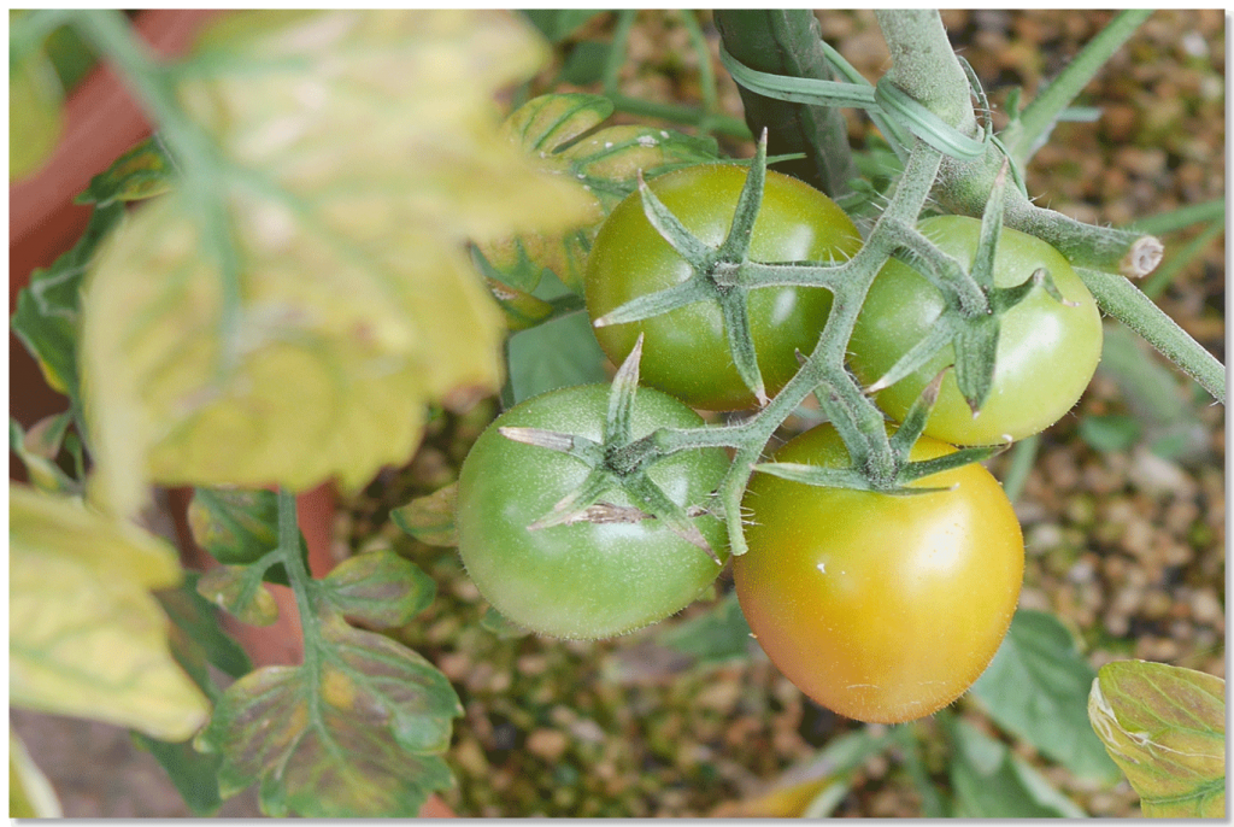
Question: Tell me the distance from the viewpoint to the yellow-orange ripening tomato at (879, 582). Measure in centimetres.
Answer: 24.1

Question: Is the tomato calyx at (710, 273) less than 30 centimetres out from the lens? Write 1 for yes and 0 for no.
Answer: 1

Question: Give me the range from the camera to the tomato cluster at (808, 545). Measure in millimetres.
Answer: 245

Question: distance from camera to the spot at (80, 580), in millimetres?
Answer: 162

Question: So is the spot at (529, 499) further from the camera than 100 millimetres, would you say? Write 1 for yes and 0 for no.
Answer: 1

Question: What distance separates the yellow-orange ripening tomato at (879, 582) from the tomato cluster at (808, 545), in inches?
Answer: 0.6

